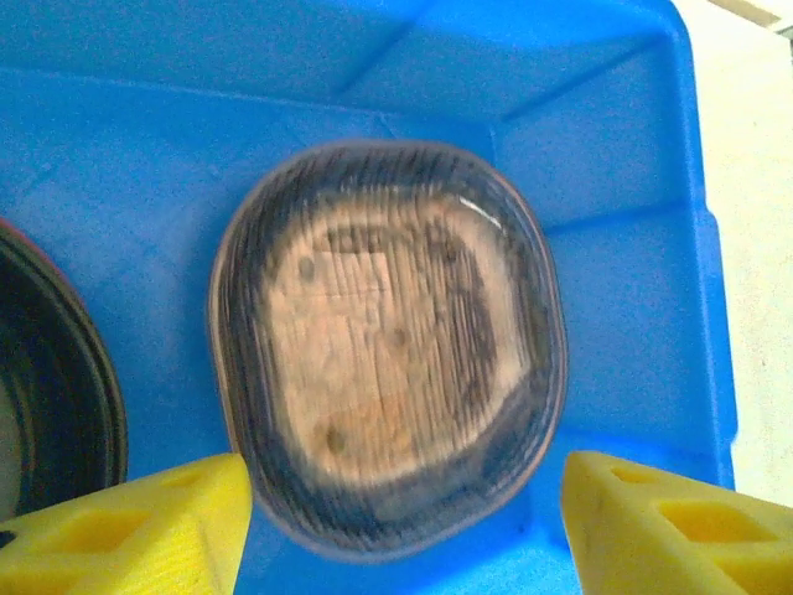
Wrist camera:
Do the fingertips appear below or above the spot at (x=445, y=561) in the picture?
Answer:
Above
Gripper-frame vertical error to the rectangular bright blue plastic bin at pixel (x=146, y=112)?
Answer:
Up by 5.7 cm
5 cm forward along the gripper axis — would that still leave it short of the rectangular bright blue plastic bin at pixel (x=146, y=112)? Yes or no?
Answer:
Yes
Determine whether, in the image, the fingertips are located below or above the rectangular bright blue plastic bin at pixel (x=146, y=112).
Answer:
Below
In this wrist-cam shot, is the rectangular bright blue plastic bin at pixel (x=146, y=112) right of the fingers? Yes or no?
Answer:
No
